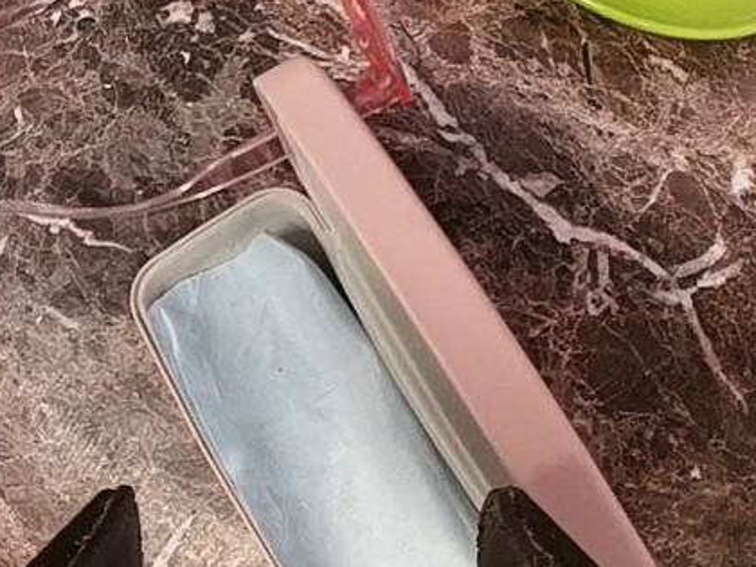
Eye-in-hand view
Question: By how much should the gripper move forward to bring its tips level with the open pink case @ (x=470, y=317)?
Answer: Approx. 0.028 m

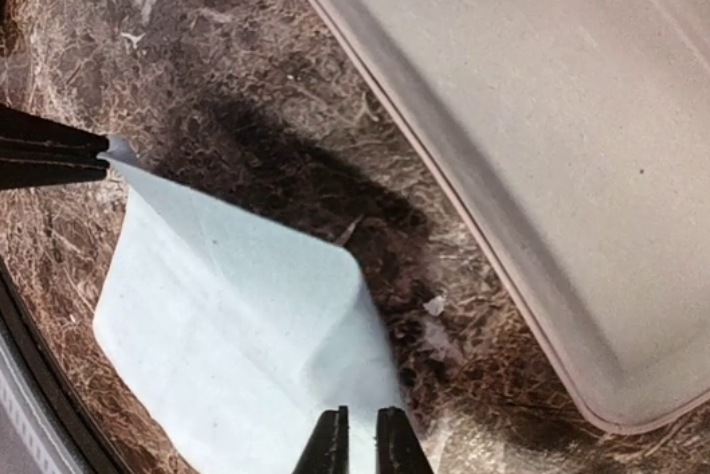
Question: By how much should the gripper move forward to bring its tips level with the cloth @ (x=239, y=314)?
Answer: Approx. 0.049 m

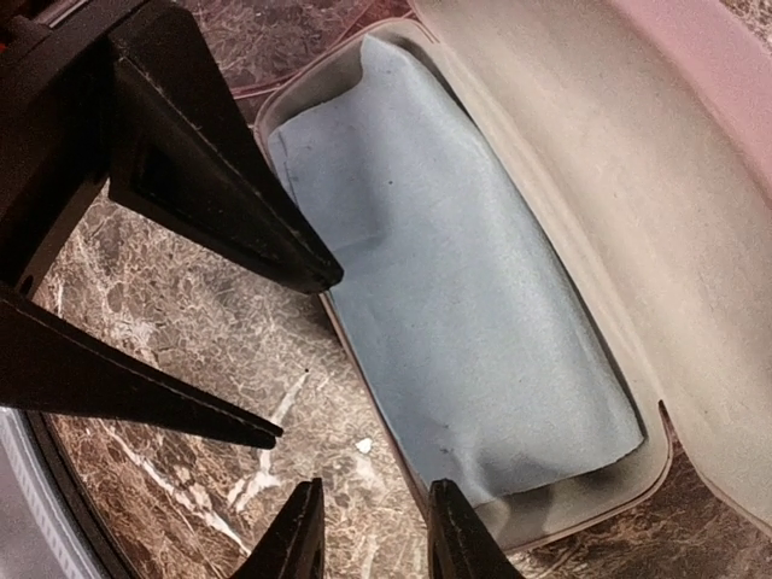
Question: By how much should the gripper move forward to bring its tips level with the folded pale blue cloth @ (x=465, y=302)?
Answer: Approx. 0.035 m

